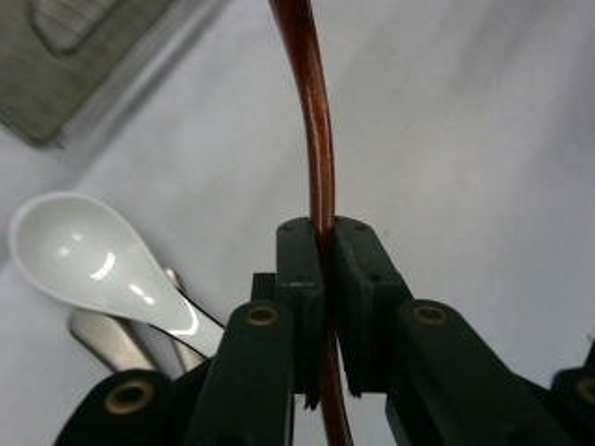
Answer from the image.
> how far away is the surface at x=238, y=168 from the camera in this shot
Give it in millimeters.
196
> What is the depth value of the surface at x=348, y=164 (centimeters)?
20.2
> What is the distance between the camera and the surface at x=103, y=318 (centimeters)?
16.7
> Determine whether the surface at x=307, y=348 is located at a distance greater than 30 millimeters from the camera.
yes
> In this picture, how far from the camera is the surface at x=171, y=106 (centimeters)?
20.1
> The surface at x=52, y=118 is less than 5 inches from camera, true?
no
